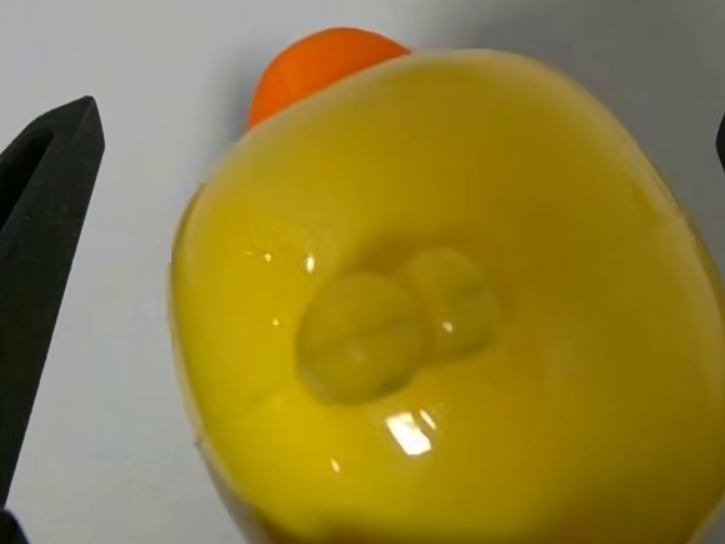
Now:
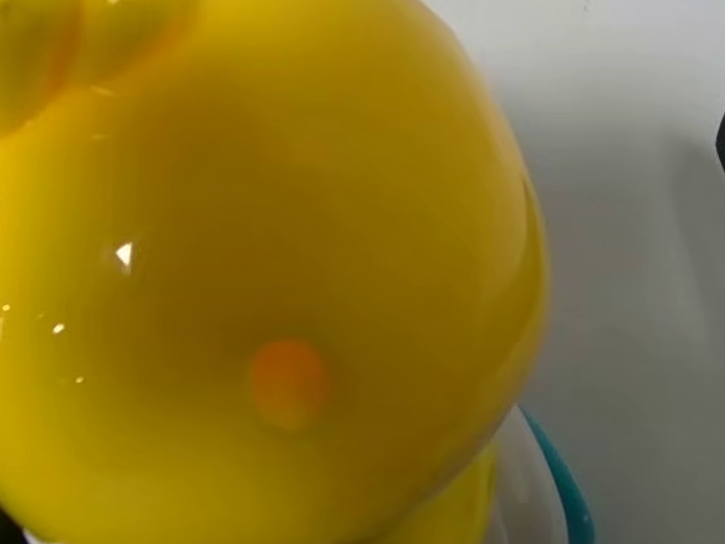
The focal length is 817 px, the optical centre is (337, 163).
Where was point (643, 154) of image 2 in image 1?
out of view
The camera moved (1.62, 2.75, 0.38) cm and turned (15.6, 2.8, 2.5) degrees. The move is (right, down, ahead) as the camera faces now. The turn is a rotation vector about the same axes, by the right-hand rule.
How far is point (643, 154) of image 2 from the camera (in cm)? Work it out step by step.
In image 1: out of view, so can't triangulate
Estimated depth ≈ 18.4 cm
